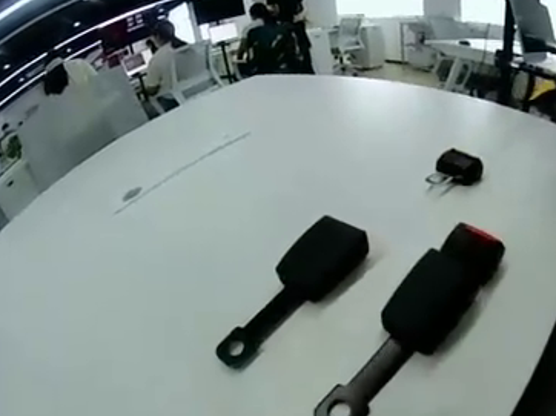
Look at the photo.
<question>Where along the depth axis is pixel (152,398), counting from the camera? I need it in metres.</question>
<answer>Around 0.218 metres.</answer>
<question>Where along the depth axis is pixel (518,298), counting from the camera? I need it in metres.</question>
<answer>Around 0.212 metres.</answer>
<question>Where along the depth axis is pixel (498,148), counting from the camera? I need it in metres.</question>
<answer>Around 0.418 metres.</answer>
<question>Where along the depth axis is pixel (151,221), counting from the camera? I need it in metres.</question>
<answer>Around 0.433 metres.</answer>
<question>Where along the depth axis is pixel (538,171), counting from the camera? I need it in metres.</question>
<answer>Around 0.355 metres.</answer>
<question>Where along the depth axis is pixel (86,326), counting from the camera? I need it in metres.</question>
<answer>Around 0.303 metres.</answer>
